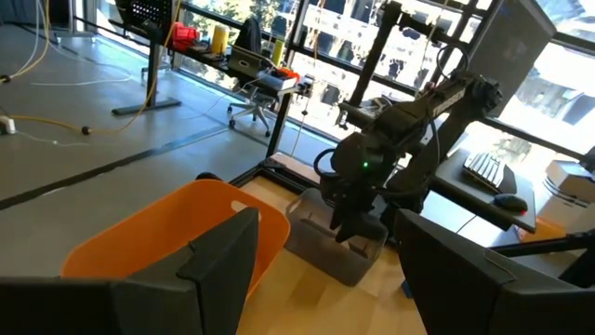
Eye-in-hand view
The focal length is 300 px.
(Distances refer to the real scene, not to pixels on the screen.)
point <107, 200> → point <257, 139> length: 65 in
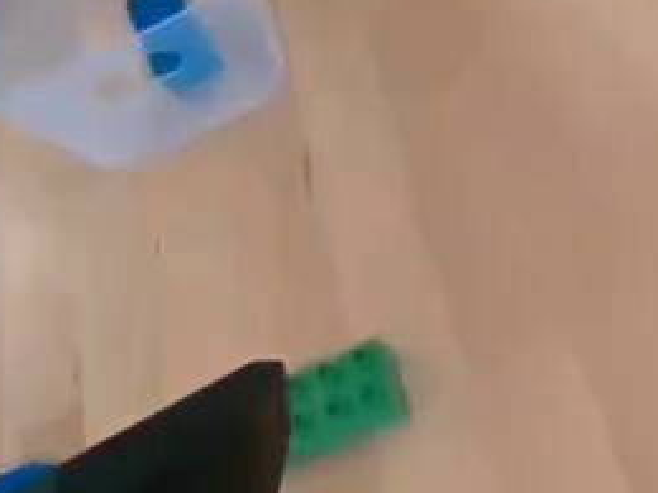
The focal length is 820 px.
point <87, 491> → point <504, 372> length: 11 in
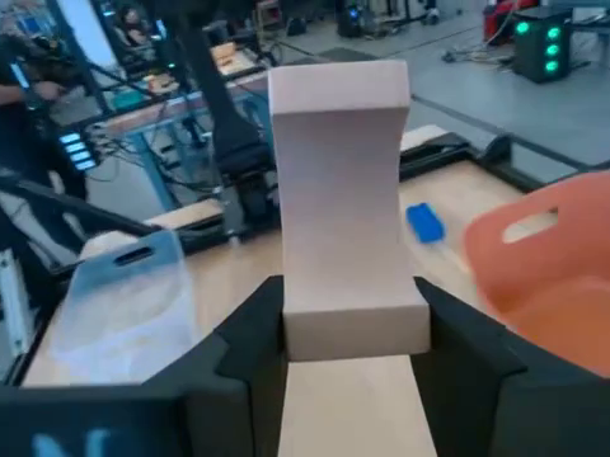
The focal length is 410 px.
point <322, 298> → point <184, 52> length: 23 in
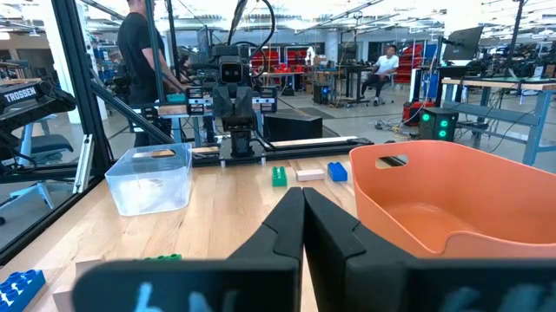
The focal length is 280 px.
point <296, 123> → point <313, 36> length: 130 in
